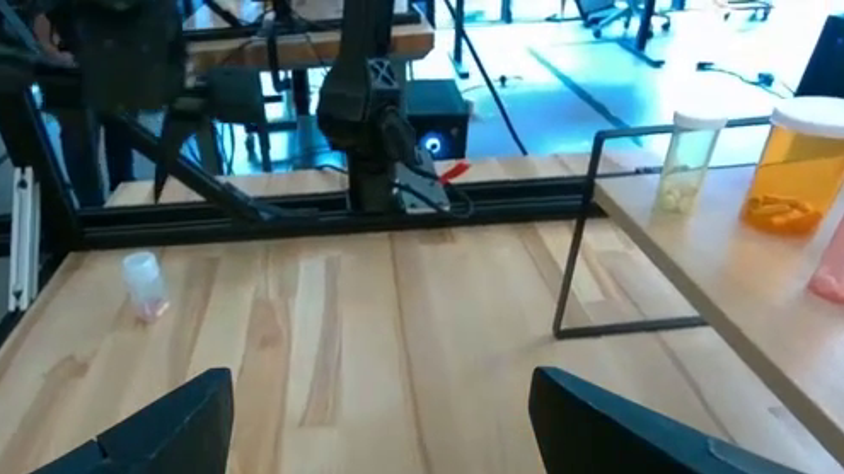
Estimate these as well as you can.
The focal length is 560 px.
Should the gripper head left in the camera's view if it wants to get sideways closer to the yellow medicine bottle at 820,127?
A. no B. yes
A.
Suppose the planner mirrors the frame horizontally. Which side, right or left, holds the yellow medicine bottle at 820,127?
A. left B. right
A.
